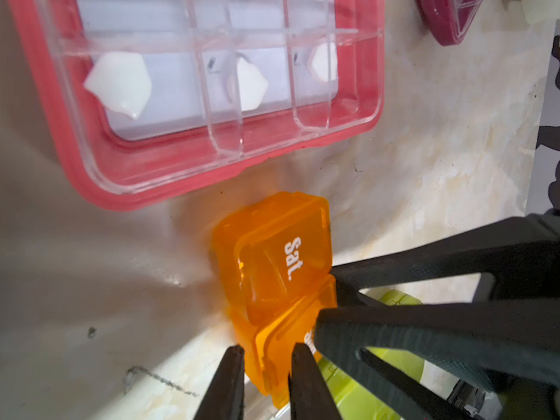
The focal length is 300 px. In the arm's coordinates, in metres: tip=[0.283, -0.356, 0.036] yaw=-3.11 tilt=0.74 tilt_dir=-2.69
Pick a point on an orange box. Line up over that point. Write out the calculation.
Orange box: pixel (273, 254)
Spot straight below the gripper: (262, 367)
Offset right in the picture ≈ 0.007 m
Offset up in the picture ≈ 0.033 m
Picture right, in the arm's axes = (cos(yaw), sin(yaw)) = (cos(-3.11), sin(-3.11)) = (-1.000, -0.032)
Picture up, in the arm's axes = (-sin(yaw), cos(yaw)) = (0.032, -1.000)
Move = offset right * picture right + offset up * picture up = 0.007 * (-1.000, -0.032) + 0.033 * (0.032, -1.000) = (-0.006, -0.033) m
Target = tip + move = (0.283, -0.356) + (-0.006, -0.033) = (0.277, -0.389) m
Length of the move = sqrt((-0.006)^2 + (-0.033)^2) = 0.034 m
Lined up before moving (within 0.02 m)? 0.034 >= 0.02, so no
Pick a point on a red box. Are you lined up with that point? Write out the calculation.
Red box: pixel (131, 196)
Spot straight below the gripper: (262, 367)
Offset right in the picture ≈ -0.034 m
Offset up in the picture ≈ 0.056 m
Picture right, in the arm's axes = (cos(yaw), sin(yaw)) = (cos(-3.11), sin(-3.11)) = (-1.000, -0.032)
Picture up, in the arm's axes = (-sin(yaw), cos(yaw)) = (0.032, -1.000)
Move = offset right * picture right + offset up * picture up = -0.034 * (-1.000, -0.032) + 0.056 * (0.032, -1.000) = (0.036, -0.055) m
Target = tip + move = (0.283, -0.356) + (0.036, -0.055) = (0.319, -0.411) m
Length of the move = sqrt(0.036^2 + (-0.055)^2) = 0.066 m
Lined up (within 0.02 m)? 0.066 >= 0.02, so no
